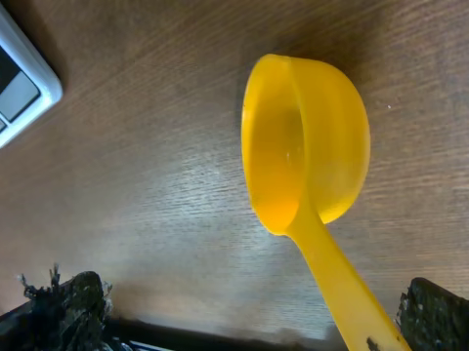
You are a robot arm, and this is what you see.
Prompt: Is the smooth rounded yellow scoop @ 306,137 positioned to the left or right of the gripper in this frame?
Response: right

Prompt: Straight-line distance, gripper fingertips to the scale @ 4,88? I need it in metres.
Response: 0.232

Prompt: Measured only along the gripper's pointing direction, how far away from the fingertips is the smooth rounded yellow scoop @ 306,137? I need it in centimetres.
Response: 2.3

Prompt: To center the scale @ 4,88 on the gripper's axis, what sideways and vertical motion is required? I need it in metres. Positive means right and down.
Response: (-0.175, -0.036)

